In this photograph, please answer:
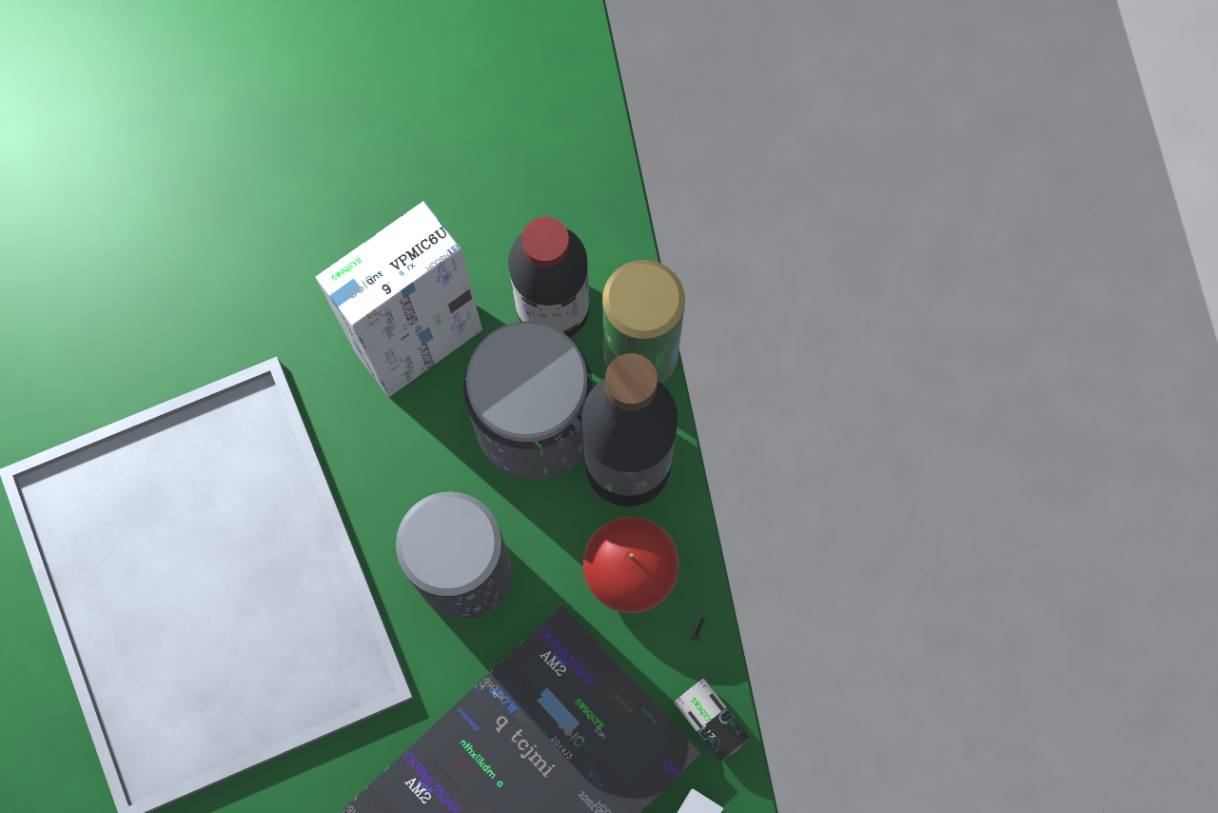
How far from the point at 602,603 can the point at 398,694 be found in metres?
0.15

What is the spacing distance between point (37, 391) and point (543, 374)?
15.20 inches

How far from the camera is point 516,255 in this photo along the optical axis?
1120 millimetres

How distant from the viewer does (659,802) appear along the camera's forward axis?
1.14 m

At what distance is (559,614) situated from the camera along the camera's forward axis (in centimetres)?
115.4

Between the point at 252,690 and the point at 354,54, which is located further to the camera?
the point at 354,54

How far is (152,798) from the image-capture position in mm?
1133

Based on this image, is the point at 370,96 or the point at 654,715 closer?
the point at 654,715

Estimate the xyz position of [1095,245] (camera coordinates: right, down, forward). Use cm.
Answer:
(54.3, -18.0, 190.2)

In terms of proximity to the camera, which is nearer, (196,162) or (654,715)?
(654,715)

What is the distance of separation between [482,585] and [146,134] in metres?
0.45

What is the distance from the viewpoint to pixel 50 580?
117.4 cm

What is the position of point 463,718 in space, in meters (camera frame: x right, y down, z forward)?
(-0.097, 0.208, 1.137)

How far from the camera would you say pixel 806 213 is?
6.275 feet

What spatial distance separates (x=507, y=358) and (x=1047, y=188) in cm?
101.9

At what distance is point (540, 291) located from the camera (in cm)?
112.2

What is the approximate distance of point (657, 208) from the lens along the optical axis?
75.39 inches
